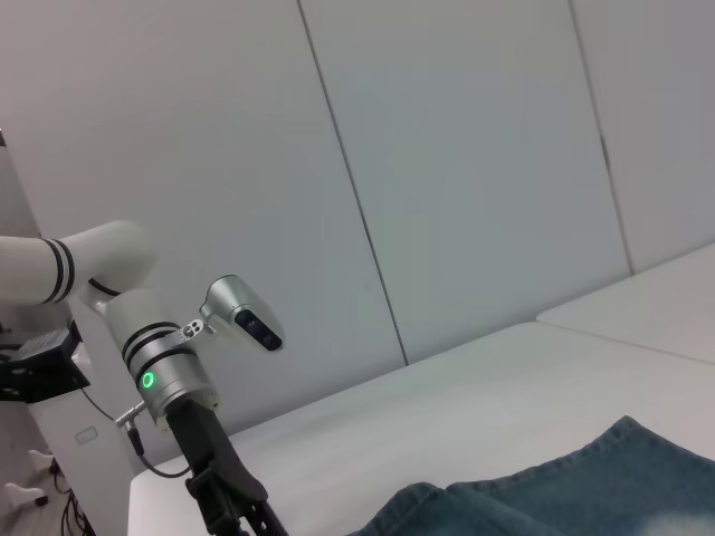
Given point x=590, y=135 and point x=84, y=29, return the one closer to the camera.
a. point x=84, y=29
b. point x=590, y=135
a. point x=84, y=29
Is point x=29, y=489 more remote from the camera than point x=572, y=241?
a. No
b. Yes
b. Yes
Quick one: point x=311, y=101 nearer the lens than point x=552, y=395?
a. Yes
b. No
b. No
In this photo, does point x=364, y=72 lie less than 41 cm from the point the shot was taken from?
a. Yes
b. No
b. No
